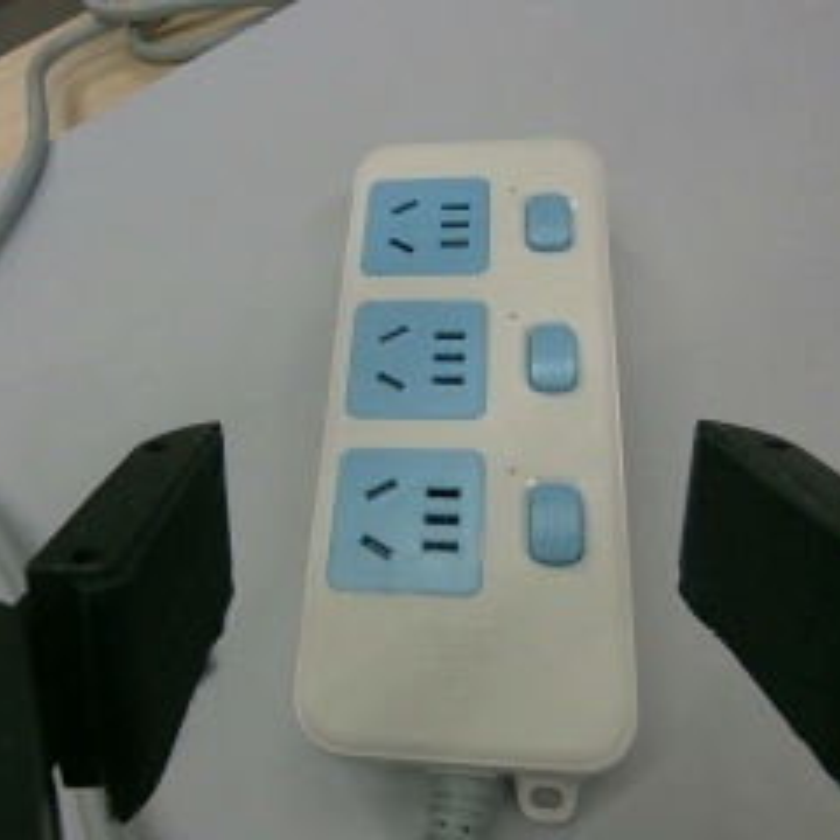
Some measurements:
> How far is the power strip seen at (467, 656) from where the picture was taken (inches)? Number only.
6
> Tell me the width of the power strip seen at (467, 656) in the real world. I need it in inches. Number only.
3
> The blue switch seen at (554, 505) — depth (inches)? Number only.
7
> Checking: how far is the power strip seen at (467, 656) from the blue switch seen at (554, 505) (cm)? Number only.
4
